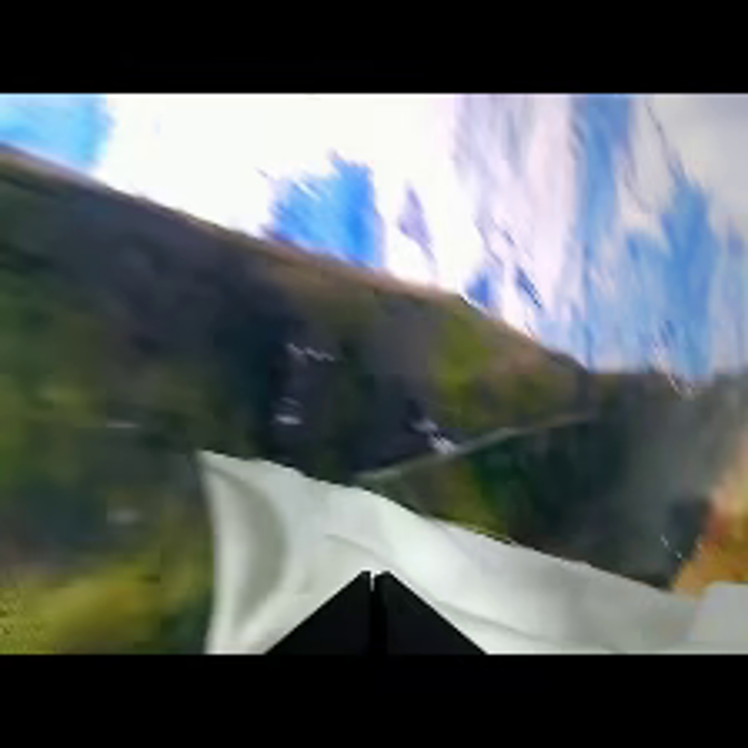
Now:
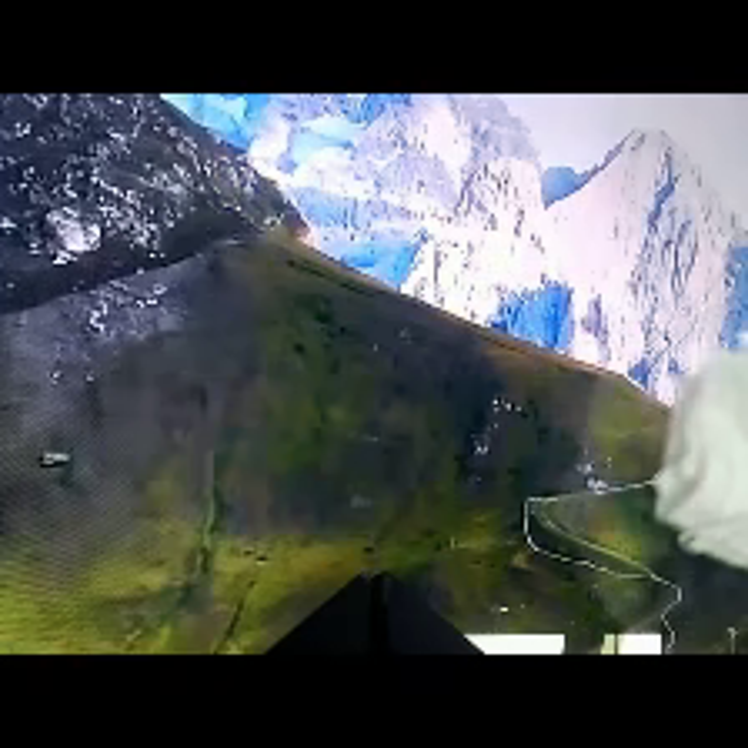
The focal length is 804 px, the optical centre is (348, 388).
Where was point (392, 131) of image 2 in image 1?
out of view
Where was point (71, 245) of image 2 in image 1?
out of view
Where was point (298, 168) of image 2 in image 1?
out of view
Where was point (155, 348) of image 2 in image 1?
out of view
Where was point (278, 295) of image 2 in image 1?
out of view
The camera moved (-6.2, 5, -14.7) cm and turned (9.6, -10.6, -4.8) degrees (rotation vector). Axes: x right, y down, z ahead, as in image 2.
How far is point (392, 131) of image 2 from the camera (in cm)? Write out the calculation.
Same point in image 1: out of view, so can't triangulate
Depth by eye ≈ 44.8 cm
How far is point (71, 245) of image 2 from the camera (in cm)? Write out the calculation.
Same point in image 1: out of view, so can't triangulate
Depth by eye ≈ 34.3 cm
